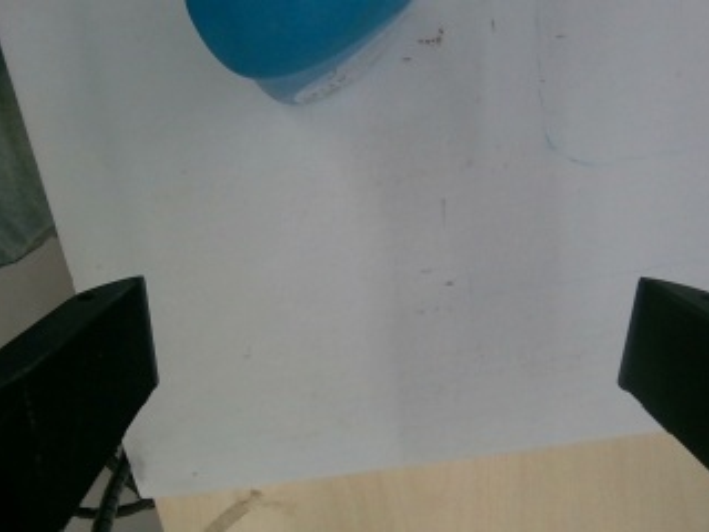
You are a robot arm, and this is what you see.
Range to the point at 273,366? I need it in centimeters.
32.1 cm

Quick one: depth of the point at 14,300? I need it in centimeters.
90.1 cm

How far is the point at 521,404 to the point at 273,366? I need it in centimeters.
17.1 cm

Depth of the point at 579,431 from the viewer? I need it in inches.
13.4 in

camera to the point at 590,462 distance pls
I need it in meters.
0.346 m

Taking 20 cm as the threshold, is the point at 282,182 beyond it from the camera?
Yes

